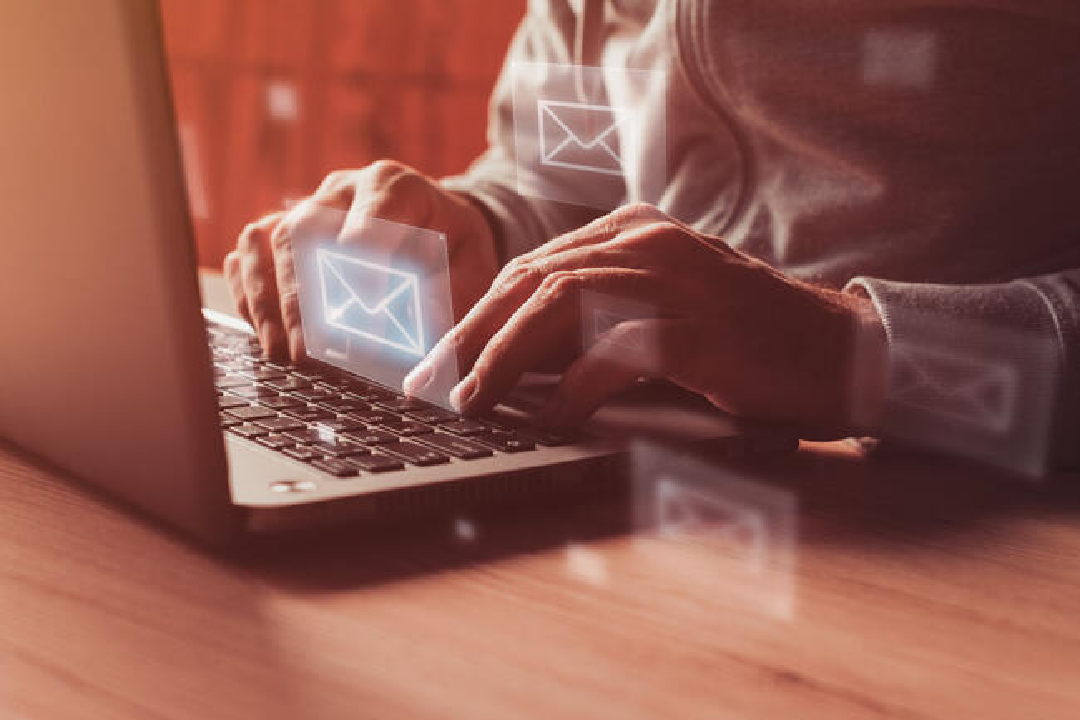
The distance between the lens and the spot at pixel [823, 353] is 76.0 cm.
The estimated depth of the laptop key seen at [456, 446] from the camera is 67.9 cm.
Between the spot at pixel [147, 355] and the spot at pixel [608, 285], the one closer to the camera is the spot at pixel [147, 355].
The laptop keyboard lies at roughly 72.0 cm from the camera.
